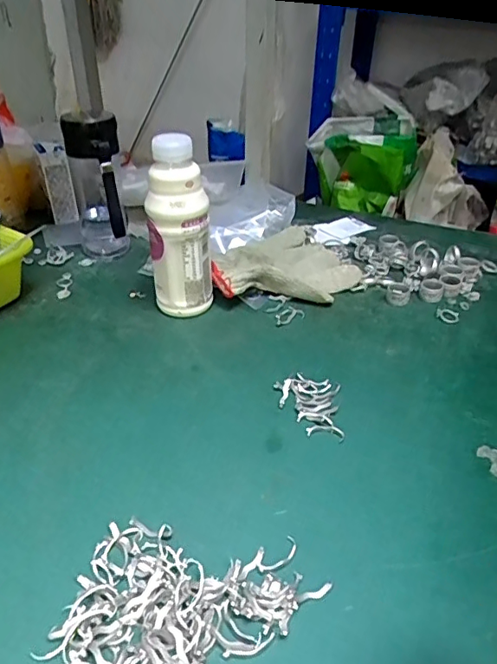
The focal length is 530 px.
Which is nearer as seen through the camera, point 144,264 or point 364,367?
point 364,367

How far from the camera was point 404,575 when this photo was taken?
13.90 inches

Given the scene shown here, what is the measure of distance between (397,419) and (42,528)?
0.998 feet

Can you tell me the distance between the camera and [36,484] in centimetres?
41.4

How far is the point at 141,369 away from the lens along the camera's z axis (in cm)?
53.6

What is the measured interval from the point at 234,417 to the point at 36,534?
18.5cm

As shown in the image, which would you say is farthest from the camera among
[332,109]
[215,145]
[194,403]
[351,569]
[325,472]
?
[215,145]

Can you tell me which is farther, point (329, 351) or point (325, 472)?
point (329, 351)

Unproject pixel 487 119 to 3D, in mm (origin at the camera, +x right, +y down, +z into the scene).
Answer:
(765, -679, 1682)

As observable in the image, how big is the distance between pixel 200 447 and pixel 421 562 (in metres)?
0.191

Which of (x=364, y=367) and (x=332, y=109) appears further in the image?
(x=332, y=109)

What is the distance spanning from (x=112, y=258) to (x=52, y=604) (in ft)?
1.589

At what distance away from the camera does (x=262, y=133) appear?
0.765 metres

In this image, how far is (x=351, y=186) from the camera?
1.711m

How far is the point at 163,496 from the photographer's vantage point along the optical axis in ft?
1.329

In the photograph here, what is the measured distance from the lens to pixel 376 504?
0.398 metres

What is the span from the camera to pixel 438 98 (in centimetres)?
167.7

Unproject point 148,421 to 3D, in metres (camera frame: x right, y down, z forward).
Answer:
(-0.090, 0.080, 0.472)

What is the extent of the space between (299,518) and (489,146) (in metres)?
1.614

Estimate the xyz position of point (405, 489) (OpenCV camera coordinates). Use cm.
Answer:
(12.3, 12.3, 41.1)

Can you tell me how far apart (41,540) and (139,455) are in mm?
97

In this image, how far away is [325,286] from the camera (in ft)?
2.133

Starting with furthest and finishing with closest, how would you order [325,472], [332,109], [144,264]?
[332,109] → [144,264] → [325,472]
